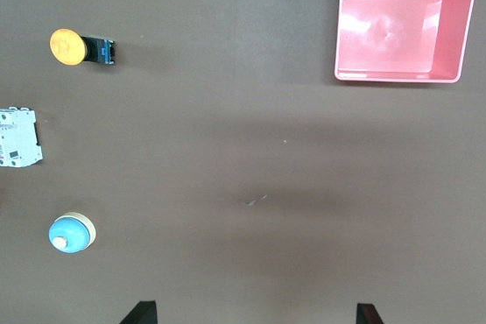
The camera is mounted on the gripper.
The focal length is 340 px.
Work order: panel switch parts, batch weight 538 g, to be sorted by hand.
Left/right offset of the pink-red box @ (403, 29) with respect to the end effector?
169 millimeters right.
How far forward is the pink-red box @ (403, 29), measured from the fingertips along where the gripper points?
Around 297 millimeters.
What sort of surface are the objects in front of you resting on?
A plain grey-brown flat surface
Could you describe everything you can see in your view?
I see a pink open container at the top right of a flat grey-brown surface. Along the left side are a small dark part with a round yellow top, a white boxy part cut off by the edge, and a round blue and white object. The dark tips of my gripper show at the bottom.
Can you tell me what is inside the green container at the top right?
The container at the top right is pink, not green, and it looks empty.
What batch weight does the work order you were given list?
538 g
